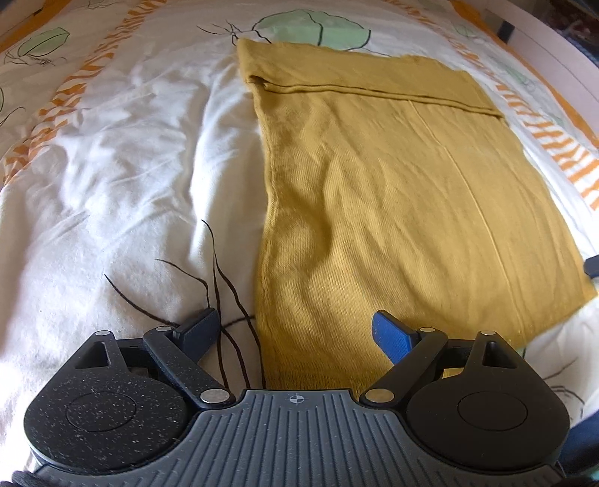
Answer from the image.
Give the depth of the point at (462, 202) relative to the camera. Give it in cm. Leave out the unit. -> 22.5
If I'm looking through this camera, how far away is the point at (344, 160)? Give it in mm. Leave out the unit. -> 231
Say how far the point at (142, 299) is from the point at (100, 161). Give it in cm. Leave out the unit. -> 16.0
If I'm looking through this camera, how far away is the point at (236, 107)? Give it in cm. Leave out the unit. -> 25.0
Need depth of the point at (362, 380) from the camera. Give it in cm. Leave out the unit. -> 14.8
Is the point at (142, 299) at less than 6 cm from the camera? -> no
